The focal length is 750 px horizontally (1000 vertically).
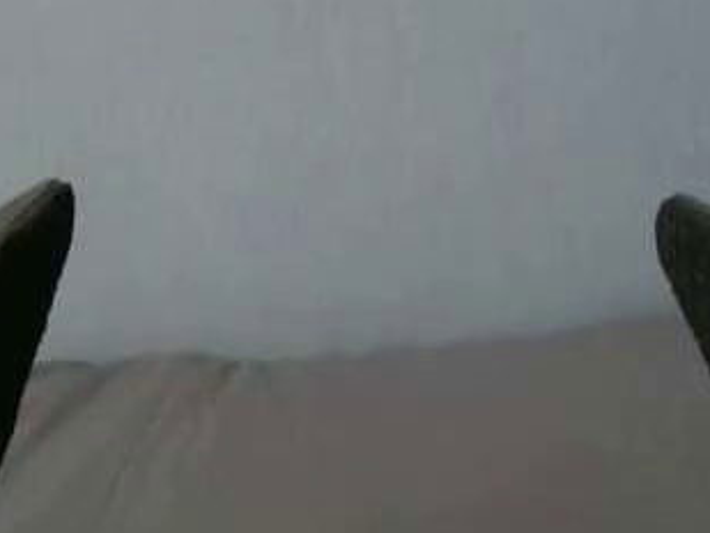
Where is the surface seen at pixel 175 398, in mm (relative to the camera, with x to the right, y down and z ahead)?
(-127, 69, 522)

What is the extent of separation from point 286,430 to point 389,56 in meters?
0.191

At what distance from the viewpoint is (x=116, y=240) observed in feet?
1.802

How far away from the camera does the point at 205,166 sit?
20.52 inches

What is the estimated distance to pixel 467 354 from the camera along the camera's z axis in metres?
0.506

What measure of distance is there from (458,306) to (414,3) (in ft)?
0.556

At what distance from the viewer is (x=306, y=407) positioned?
19.39 inches

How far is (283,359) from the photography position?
54.3cm

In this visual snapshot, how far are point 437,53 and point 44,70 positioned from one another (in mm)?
271

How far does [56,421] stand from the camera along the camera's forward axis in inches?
20.58

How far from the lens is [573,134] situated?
0.490m

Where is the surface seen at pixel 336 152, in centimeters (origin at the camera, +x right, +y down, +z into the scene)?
(-1.4, -5.8, 50.9)

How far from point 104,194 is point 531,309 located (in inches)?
12.39

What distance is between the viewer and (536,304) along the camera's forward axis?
541 mm

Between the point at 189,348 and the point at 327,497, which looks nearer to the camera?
the point at 327,497

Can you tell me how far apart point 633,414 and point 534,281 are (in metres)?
0.117

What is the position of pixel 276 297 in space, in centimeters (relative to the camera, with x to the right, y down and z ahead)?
(-6.0, 1.7, 55.8)

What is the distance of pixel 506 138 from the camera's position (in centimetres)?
49.5

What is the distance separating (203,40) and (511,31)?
0.650 feet
